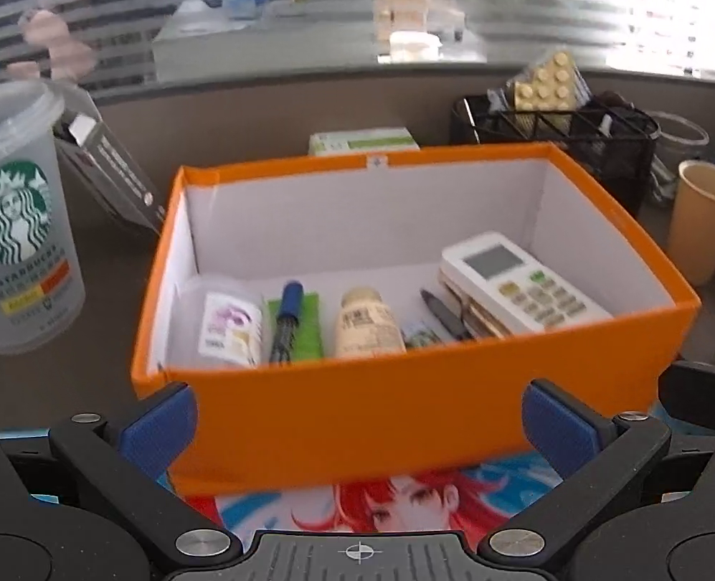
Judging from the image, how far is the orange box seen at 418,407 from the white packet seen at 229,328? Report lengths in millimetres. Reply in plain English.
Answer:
Roughly 121 millimetres.
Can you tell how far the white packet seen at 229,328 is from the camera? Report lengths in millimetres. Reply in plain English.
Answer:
About 301 millimetres.
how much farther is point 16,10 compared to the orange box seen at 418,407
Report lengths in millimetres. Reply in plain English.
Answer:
Depth difference is 117 millimetres.
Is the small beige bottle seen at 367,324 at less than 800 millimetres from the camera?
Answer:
Yes.
